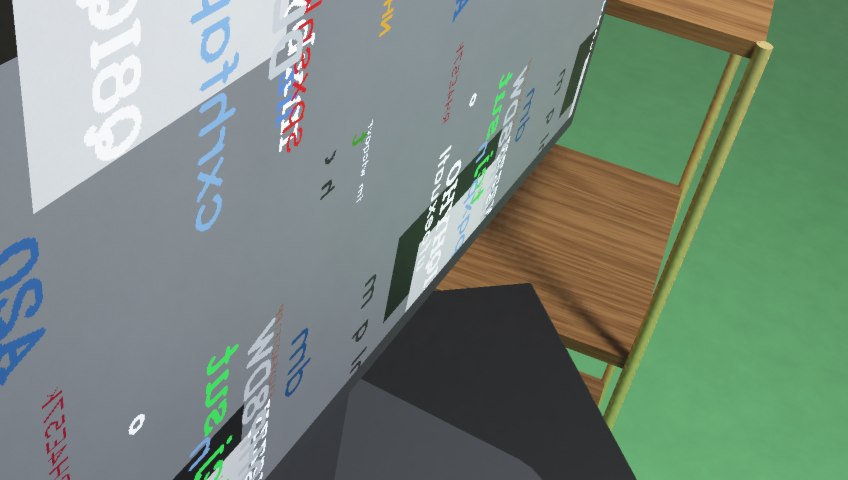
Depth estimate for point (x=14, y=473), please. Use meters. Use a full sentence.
Judging by eye, point (x=14, y=473) is 0.206 metres from the camera.

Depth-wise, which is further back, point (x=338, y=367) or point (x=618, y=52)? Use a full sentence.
Of point (x=338, y=367) and point (x=618, y=52), the more distant from the viewpoint is point (x=618, y=52).

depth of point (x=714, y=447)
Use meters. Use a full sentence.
Judging by eye, point (x=714, y=447) is 1.731 metres from the camera.

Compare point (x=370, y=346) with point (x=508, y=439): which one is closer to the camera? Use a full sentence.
Of point (x=370, y=346) and point (x=508, y=439), the one in front from the camera's view is point (x=370, y=346).

